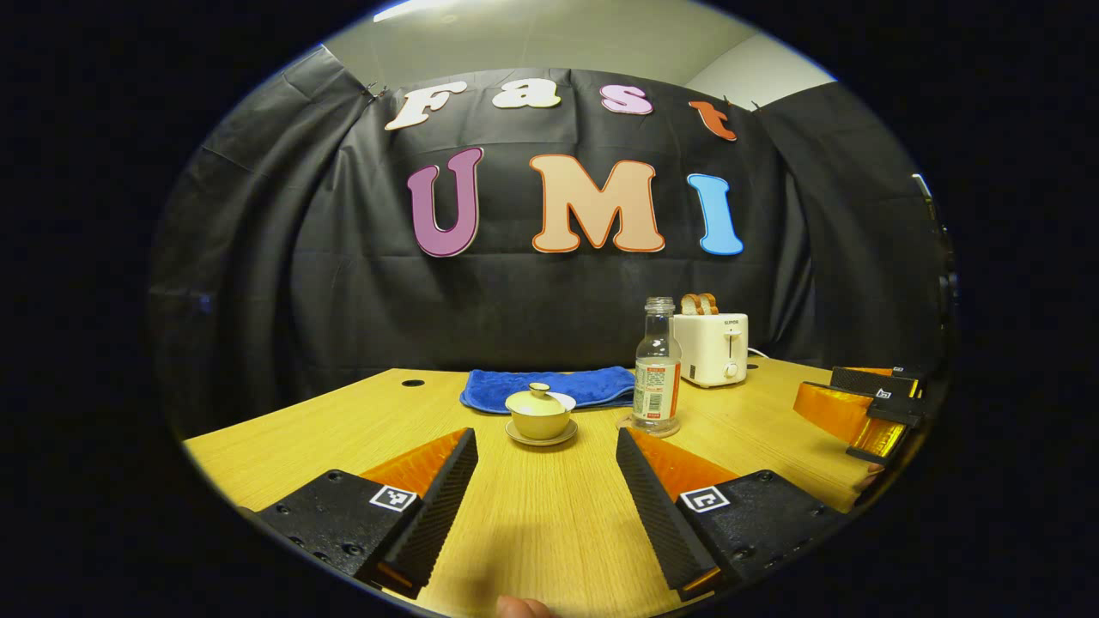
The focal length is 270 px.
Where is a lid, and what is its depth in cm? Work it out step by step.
Location: (532, 402)
Opposite edges: (506, 398), (555, 398)
Size in the image = 555 − 506 = 49 px
True size ≈ 5.8 cm
Depth = focal length × true size ÷ size in the image = 270 × 5.8 ÷ 49 = 32.0 cm
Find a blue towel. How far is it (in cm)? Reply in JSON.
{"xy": [601, 387], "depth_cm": 47.3}
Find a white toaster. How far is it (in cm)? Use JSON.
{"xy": [711, 336], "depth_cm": 45.6}
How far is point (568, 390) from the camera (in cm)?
45.1
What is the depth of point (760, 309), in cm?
65.9
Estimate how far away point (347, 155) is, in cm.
59.4
